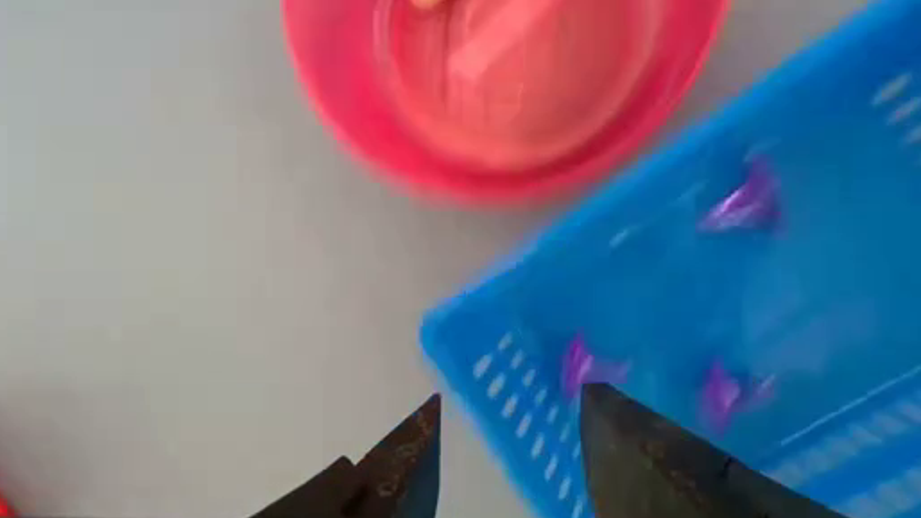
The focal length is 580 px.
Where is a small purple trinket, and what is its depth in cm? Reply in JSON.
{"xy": [749, 207], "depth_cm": 18.1}
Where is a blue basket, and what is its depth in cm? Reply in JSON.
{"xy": [850, 303], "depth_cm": 18.0}
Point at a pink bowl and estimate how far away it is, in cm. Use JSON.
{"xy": [506, 133], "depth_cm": 19.5}
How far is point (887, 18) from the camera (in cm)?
12.3
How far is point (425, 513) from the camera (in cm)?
8.4
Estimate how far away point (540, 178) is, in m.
0.172
